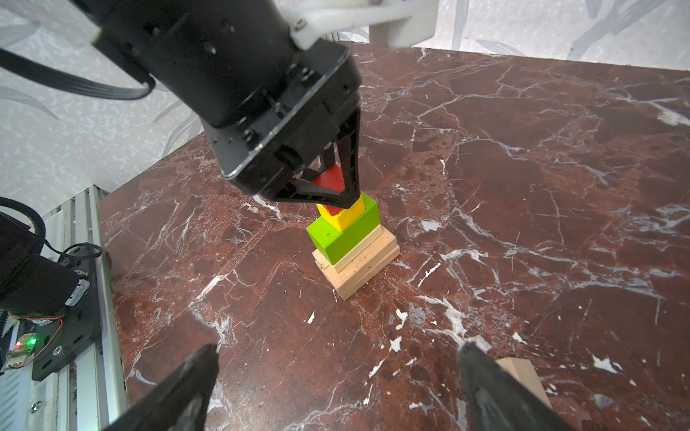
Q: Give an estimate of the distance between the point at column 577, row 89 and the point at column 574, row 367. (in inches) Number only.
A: 13.9
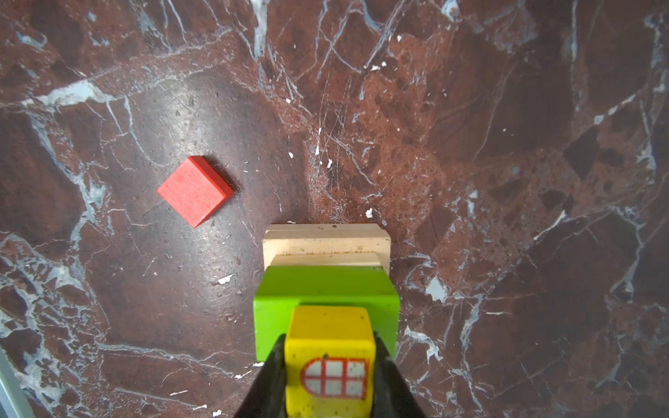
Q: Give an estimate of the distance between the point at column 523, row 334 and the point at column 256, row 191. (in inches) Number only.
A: 9.2
